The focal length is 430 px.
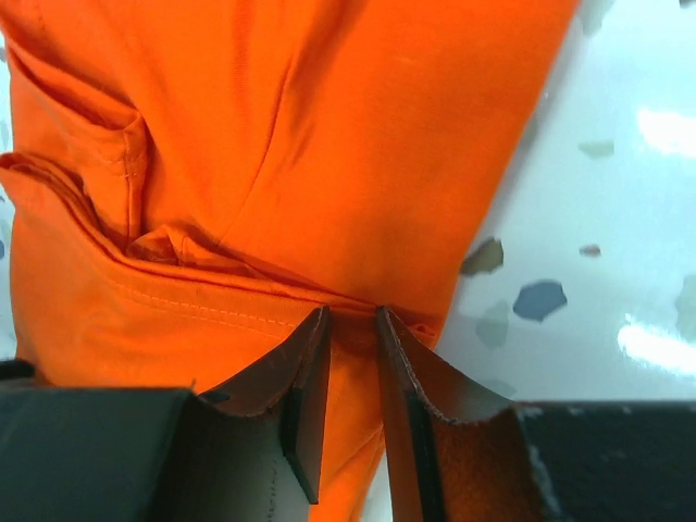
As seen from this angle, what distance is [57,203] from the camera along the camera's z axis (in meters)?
0.179

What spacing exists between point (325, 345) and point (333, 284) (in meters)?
0.022

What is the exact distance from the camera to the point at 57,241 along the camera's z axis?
19.3 centimetres

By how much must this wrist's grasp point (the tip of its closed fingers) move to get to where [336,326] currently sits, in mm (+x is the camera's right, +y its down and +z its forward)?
(-6, 3, -1)

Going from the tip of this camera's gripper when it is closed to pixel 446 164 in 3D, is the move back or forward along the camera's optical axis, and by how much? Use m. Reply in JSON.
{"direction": "back", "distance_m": 0.024}

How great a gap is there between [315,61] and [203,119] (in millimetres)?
48

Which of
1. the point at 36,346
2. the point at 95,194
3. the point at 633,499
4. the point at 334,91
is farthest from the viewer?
the point at 36,346

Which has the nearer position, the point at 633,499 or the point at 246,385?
the point at 633,499

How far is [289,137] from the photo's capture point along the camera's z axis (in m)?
0.139

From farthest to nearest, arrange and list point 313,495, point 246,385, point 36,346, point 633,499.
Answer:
point 36,346 > point 313,495 > point 246,385 > point 633,499

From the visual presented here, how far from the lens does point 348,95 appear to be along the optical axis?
0.130 meters

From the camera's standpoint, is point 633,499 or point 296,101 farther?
point 296,101

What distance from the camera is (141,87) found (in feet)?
0.514

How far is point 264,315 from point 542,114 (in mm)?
110

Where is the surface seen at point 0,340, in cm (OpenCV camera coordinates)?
(-23.4, 4.8, 27.7)

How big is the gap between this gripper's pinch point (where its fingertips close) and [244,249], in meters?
0.047

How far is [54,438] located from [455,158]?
4.50 inches

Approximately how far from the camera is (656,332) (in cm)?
11.9

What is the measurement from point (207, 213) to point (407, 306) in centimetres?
8.1

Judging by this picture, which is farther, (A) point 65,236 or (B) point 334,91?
(A) point 65,236

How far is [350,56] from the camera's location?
127 millimetres

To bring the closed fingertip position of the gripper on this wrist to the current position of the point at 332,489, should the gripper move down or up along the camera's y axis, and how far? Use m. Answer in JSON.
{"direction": "down", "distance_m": 0.068}

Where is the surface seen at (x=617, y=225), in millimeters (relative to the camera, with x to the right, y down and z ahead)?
(71, -11, 116)

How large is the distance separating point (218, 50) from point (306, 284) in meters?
0.084

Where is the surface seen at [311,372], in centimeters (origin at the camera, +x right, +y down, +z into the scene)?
(-1.0, 2.4, 9.7)

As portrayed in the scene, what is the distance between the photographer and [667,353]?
11.9cm

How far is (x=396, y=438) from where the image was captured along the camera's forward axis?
0.334 feet
